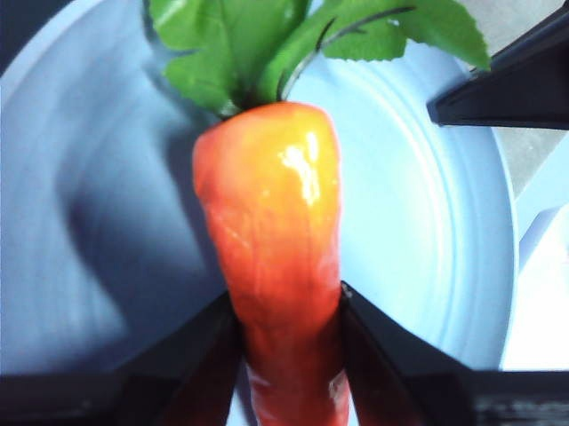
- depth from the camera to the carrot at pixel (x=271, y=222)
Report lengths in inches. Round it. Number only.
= 4
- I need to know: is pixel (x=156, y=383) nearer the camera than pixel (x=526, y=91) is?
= Yep
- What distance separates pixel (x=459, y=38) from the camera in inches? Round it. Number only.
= 4
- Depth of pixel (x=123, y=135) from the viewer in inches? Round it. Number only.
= 5
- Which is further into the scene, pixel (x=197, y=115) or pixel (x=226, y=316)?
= pixel (x=197, y=115)
